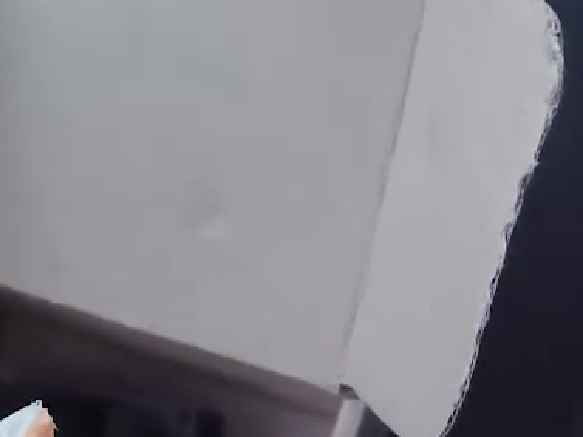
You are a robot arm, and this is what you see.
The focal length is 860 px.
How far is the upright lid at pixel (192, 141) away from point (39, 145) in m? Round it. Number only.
0.05
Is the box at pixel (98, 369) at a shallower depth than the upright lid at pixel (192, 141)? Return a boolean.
false
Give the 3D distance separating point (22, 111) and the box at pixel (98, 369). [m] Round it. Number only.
0.12
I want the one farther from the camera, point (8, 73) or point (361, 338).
point (8, 73)
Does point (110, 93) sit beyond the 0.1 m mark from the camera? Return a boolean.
true
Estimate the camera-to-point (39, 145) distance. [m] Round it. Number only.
0.25
